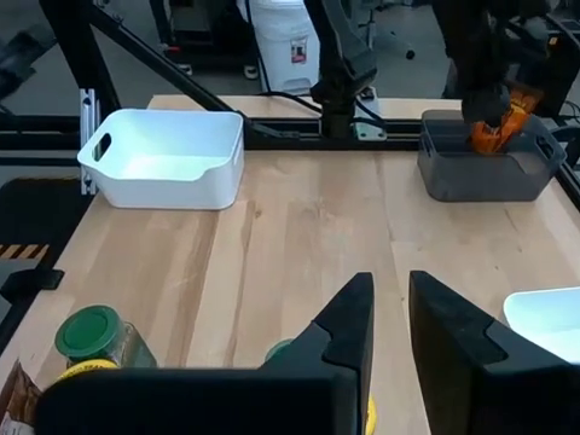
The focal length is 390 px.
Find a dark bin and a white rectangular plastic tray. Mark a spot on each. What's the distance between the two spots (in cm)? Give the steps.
Dark bin: pixel (508, 175), depth ≈ 57.1 cm
White rectangular plastic tray: pixel (169, 167), depth ≈ 60.6 cm
Difference in the image plane ≈ 51.1 cm
Depth difference = 60.6 − 57.1 = 3.5 cm
Total distance = √(difference in the image plane² + depth difference²) = √(51.1² + 3.5²) = 51.2 cm
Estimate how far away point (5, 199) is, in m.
1.665
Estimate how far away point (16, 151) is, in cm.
63.2
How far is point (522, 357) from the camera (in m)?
0.062
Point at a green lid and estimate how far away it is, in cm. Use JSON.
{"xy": [86, 334], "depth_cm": 30.1}
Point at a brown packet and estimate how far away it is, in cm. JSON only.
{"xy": [18, 402], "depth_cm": 27.3}
